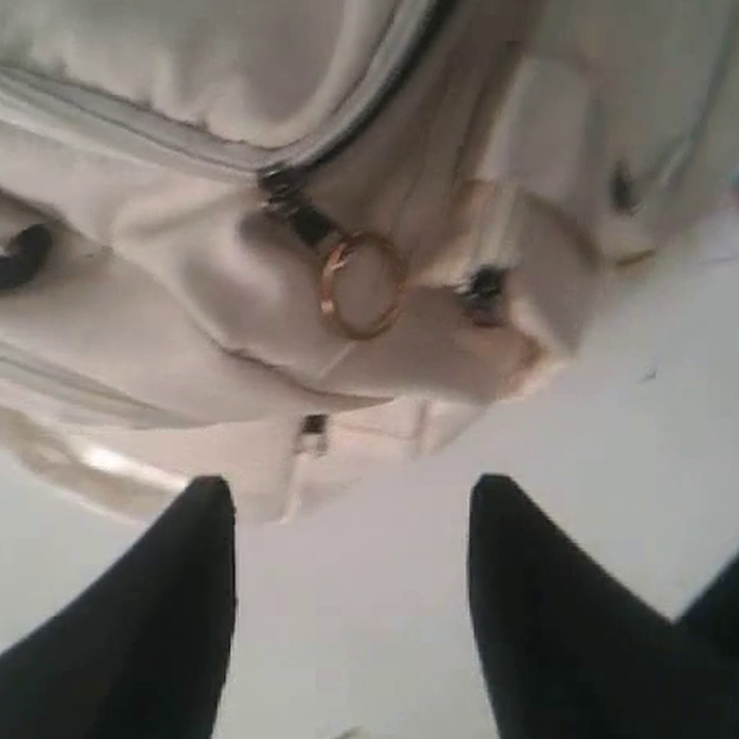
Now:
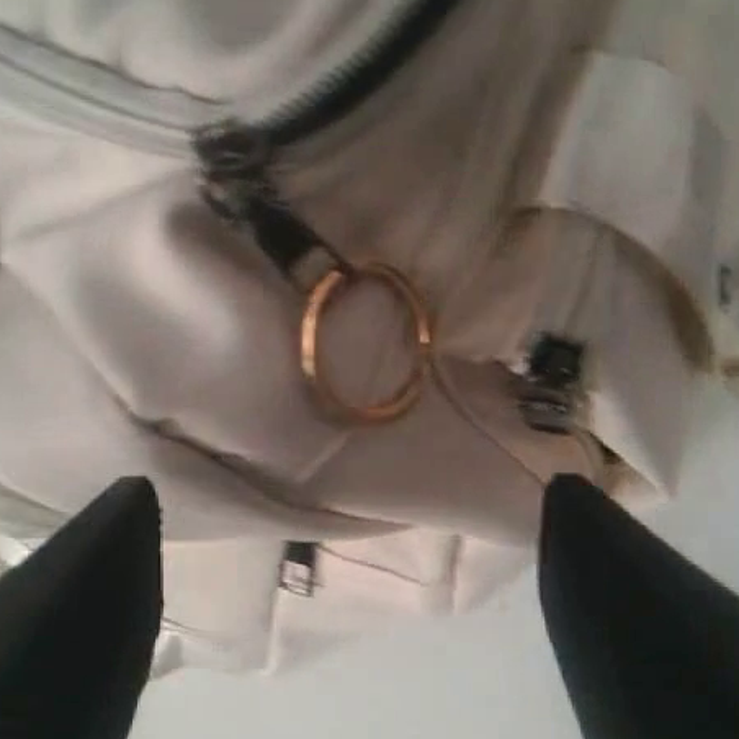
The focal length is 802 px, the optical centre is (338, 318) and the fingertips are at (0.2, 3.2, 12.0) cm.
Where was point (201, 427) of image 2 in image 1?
[263, 351]
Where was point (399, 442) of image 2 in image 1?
[385, 344]
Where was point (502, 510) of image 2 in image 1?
[456, 380]
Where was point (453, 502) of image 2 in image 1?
[422, 378]
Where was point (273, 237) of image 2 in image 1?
[304, 228]
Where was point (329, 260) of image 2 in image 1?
[339, 236]
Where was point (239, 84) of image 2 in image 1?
[285, 138]
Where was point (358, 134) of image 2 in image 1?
[354, 149]
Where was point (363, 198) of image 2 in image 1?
[359, 188]
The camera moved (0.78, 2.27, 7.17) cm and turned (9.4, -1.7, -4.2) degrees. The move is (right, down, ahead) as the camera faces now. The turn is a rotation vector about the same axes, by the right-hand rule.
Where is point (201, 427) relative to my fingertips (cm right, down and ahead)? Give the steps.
Match in image 1: (263, 351)
Lens distortion: small
Without the rotation = (263, 351) rotated by (-9.4, 1.7, 4.2) degrees = (279, 480)
Parallax in x = 279 - 201 = 78 px
Pixels from centre = 279 - 338 = -59 px
Depth = (focal length × move right - pixels from centre × move ahead) / parallax = (802 × 0.78 - (-59) × 7.17) / 78 = (625.56 - (-423.03)) / 78 = 1048.59 / 78 = 13.4 cm
Right of the camera = (x - centre x) × depth / focal length = (201 - 338) × 13.4 / 802 = -2.3 cm
Down from the camera = (y - centre y) × depth / focal length = (427 - 318) × 13.4 / 802 = 1.8 cm
From the fingertips = (right, down, depth) - fingertips = (-2.3, 1.8, 13.4) - (0.2, 3.2, 12.0) = (-2.5, -1.4, 1.4) cm
Between the fingers? no
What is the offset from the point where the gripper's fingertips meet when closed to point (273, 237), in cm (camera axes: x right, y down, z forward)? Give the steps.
Match in image 1: (304, 228)
Lens distortion: small
Without the rotation = (304, 228) rotated by (-9.4, 1.7, 4.2) degrees = (330, 359)
Parallax in y = 359 - 237 = 122 px
Pixels from centre = 359 - 318 = 41 px
Depth = (focal length × move down - pixels from centre × move ahead) / parallax = (802 × 2.27 - 41 × 7.17) / 122 = (1820.54 - 293.97) / 122 = 1526.57 / 122 = 12.5 cm
Right of the camera = (x - centre x) × depth / focal length = (273 - 338) × 12.5 / 802 = -1.0 cm
Down from the camera = (y - centre y) × depth / focal length = (237 - 318) × 12.5 / 802 = -1.3 cm
From the fingertips = (right, down, depth) - fingertips = (-1.0, -1.3, 12.5) - (0.2, 3.2, 12.0) = (-1.2, -4.5, 0.5) cm
Between the fingers? no
